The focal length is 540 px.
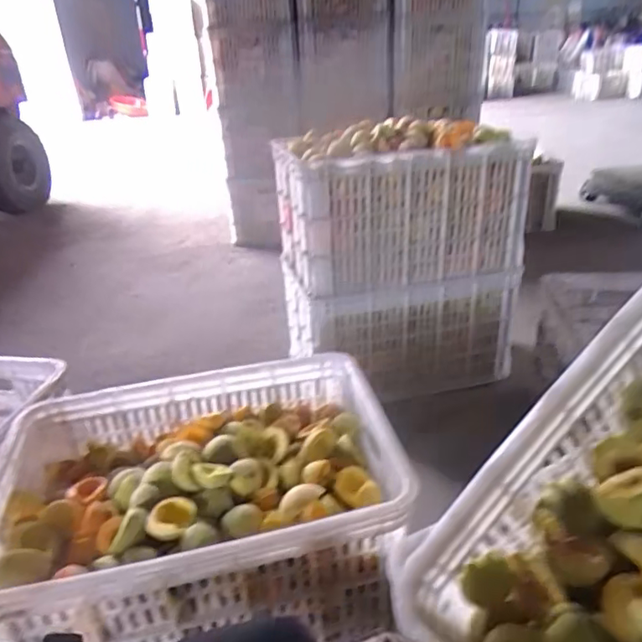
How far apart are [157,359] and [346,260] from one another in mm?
1015

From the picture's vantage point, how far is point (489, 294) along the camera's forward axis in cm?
128.8

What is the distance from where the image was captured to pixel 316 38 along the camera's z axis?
2298 mm

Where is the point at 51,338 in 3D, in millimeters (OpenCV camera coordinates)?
(-1061, 68, 2130)

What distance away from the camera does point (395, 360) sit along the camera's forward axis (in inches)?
52.17

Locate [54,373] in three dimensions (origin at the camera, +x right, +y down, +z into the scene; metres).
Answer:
(-0.470, 0.092, 0.955)

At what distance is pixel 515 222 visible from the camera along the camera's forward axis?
1220mm

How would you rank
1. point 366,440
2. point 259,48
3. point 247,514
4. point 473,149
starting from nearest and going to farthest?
1. point 247,514
2. point 366,440
3. point 473,149
4. point 259,48

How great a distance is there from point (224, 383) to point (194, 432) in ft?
0.400

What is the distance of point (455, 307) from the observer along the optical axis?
1.274 m

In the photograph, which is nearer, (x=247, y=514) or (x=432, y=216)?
(x=247, y=514)

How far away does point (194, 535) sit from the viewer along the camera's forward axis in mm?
623

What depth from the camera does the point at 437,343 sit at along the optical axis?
1319 millimetres

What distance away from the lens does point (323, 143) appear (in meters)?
1.183

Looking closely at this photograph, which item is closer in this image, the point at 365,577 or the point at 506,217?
the point at 365,577

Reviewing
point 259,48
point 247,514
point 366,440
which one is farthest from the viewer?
point 259,48

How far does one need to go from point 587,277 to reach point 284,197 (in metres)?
0.759

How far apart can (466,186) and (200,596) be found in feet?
3.005

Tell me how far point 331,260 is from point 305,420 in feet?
1.284

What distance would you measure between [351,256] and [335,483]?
599mm

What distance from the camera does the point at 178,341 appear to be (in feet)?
6.524

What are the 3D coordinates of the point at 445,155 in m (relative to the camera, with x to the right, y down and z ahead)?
(0.256, -0.341, 1.113)

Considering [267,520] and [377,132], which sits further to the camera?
[377,132]
